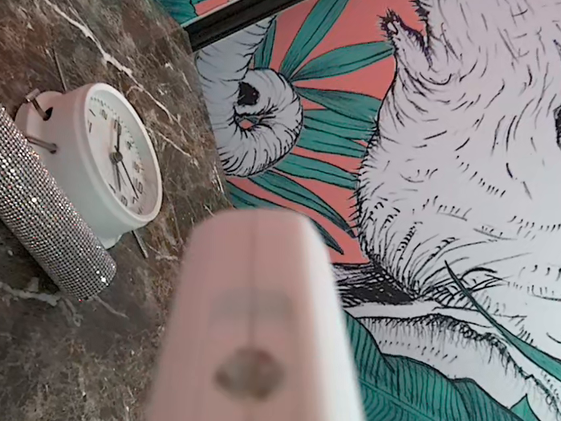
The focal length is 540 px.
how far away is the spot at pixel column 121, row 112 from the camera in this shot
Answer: 16.7 inches
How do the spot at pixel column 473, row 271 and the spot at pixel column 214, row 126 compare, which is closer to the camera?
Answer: the spot at pixel column 473, row 271
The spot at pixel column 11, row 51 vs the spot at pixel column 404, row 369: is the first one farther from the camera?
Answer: no
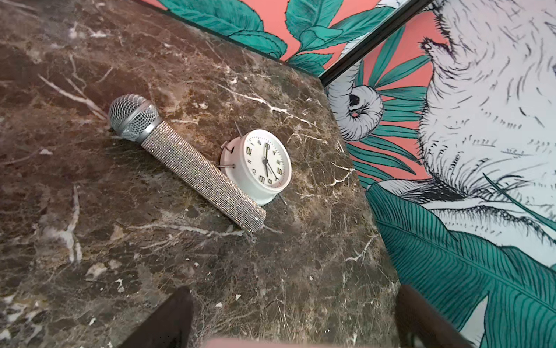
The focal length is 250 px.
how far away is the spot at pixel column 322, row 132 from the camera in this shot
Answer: 26.2 inches
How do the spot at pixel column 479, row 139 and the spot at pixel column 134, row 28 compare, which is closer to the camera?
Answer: the spot at pixel column 134, row 28
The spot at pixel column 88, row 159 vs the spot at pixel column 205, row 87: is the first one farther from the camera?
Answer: no
